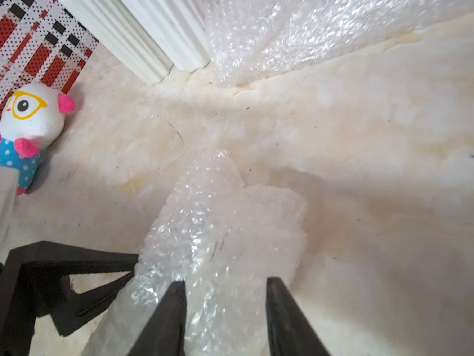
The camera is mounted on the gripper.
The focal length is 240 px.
Would you need to slide right to line up with the bubble wrap roll at x=298, y=5?
=> Yes
How much approach distance remains between the fingertips and the bubble wrap roll at x=298, y=5 (metres)? Number only.
=> 0.199
